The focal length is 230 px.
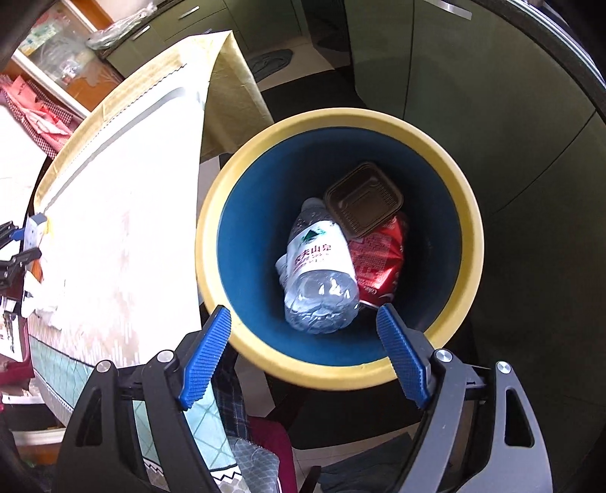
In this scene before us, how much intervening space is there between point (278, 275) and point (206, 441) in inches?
8.18

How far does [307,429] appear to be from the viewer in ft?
2.20

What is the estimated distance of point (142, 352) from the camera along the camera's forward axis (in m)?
0.13

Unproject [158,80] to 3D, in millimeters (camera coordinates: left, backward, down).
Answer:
(200, -217, -238)

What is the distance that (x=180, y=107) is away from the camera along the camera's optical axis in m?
0.19

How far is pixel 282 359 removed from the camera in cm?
15.3

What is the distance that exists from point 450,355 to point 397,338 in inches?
0.99

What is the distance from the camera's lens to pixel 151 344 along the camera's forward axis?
13.0 cm

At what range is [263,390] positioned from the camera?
2.483ft

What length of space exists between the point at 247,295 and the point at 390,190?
0.17m

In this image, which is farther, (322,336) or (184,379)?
(322,336)

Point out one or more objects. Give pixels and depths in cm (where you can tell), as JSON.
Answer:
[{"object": "yellow-rimmed blue bin", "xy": [470, 235], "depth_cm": 14.2}, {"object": "red drink can", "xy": [379, 258], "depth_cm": 23.7}, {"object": "brown square plastic tray", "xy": [364, 201], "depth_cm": 23.0}, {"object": "clear plastic water bottle", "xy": [322, 273]}]

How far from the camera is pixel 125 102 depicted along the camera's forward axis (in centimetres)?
23.5

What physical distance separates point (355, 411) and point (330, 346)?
2.257 ft

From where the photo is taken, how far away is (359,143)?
8.21 inches

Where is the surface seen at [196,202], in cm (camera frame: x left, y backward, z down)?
(9.4, -19.1, -4.2)

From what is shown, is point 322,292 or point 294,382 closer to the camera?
point 294,382

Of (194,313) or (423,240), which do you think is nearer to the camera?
(194,313)
